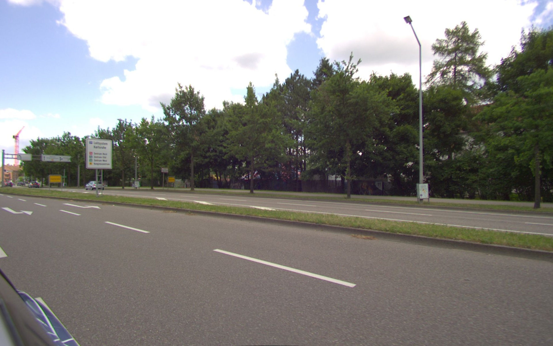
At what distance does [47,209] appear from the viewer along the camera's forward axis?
575 inches

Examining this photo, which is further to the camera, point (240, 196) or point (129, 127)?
point (129, 127)

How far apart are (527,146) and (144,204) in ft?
75.4

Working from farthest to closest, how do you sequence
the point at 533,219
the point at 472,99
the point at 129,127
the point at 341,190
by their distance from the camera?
the point at 129,127 → the point at 341,190 → the point at 472,99 → the point at 533,219

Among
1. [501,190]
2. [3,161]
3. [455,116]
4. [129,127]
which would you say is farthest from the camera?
[3,161]

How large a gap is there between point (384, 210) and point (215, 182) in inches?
2008

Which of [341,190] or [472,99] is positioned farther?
[341,190]

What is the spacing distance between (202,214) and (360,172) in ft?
61.3

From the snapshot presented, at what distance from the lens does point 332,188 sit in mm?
35272

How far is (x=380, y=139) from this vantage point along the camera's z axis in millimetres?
24624

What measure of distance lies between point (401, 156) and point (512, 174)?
6.80 meters

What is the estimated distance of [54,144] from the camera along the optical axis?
7372 cm

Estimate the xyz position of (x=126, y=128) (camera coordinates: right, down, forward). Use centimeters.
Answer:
(-2309, -665, 4545)

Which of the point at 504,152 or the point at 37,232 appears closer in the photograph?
the point at 37,232

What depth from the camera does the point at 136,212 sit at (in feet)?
40.8

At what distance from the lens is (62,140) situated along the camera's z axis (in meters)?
67.3

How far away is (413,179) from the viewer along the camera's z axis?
29.3 metres

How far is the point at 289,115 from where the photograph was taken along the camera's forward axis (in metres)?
36.4

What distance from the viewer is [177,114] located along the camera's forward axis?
3507 cm

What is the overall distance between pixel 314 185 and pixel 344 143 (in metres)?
15.6

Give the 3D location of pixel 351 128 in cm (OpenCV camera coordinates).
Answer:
(557, -294, 2016)

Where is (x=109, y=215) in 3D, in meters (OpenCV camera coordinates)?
(-6.62, 1.71, 11.65)

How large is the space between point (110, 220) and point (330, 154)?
22.6 metres
